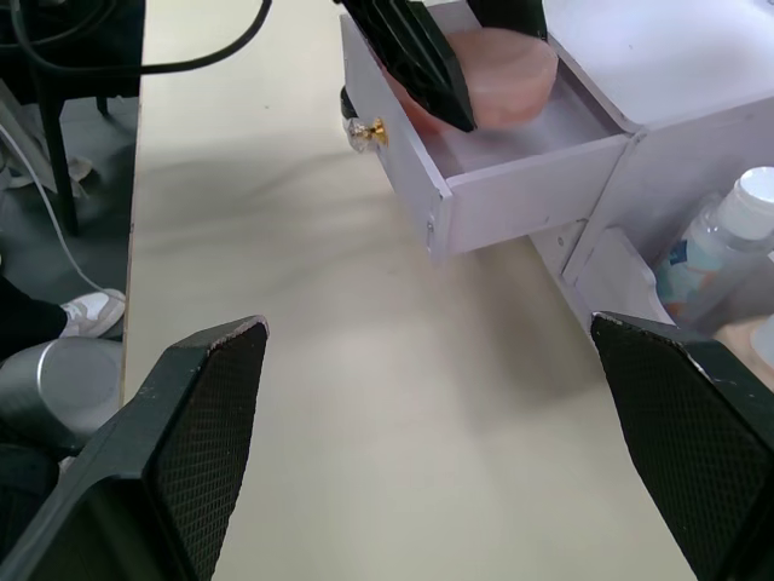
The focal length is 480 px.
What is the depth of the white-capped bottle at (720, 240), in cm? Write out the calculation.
Physical span ≈ 3.1 cm
Edges: (697, 216), (750, 271)
Apparent span = √((750 − 697)² + (271 − 216)²) = 76 px
Distance from the camera = focal length × physical span / apparent span = 480 × 3.1 / 76 = 19.6 cm
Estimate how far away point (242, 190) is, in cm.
33.5
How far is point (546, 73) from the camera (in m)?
0.187
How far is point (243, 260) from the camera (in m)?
0.301
